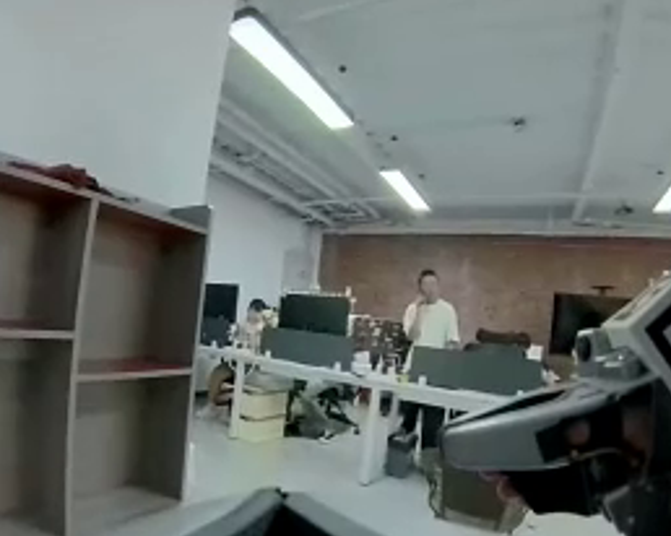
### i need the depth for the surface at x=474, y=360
It's about 239 centimetres away.

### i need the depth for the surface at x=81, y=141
It's about 62 centimetres away.

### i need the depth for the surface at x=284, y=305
It's about 306 centimetres away.

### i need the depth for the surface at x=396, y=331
It's about 289 centimetres away.

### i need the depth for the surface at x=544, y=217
It's about 470 centimetres away.

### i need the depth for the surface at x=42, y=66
It's about 54 centimetres away.

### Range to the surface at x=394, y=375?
It's roughly 258 centimetres from the lens.

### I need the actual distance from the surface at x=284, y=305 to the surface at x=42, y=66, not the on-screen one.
~261 centimetres

